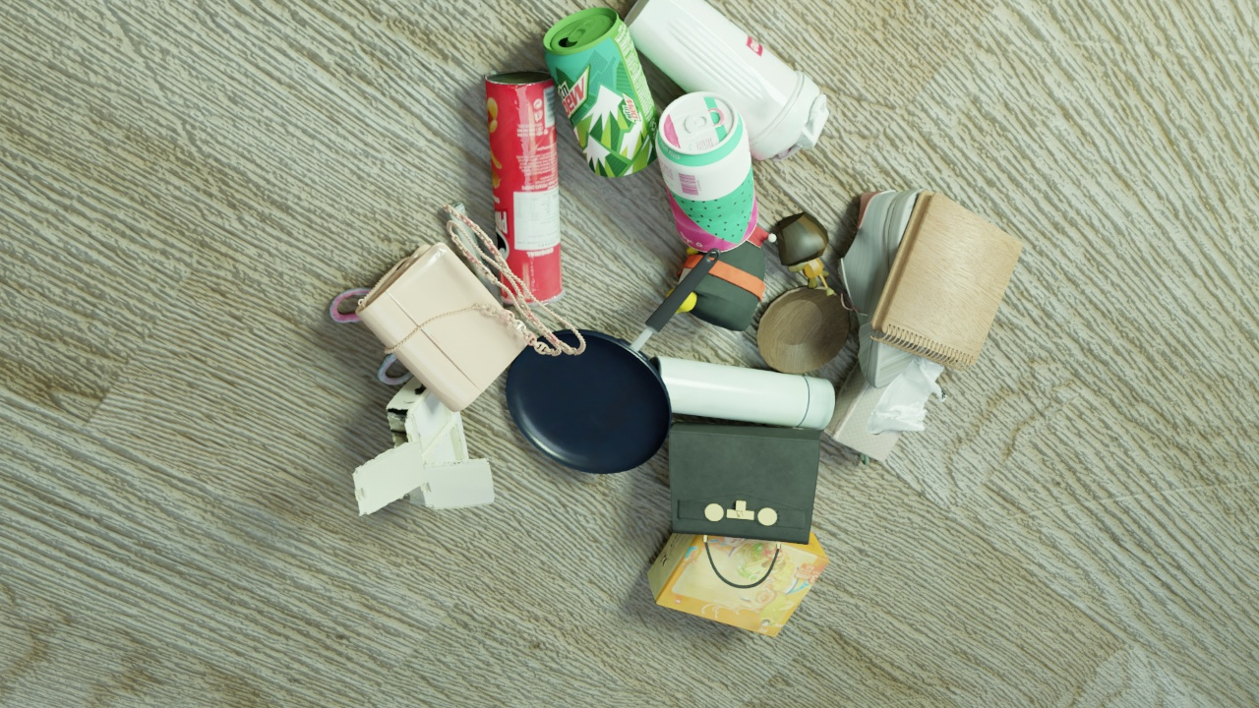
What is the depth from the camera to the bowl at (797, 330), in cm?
108.5
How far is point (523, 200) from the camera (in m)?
0.891
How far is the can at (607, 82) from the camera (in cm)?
87.5
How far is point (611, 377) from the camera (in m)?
0.998
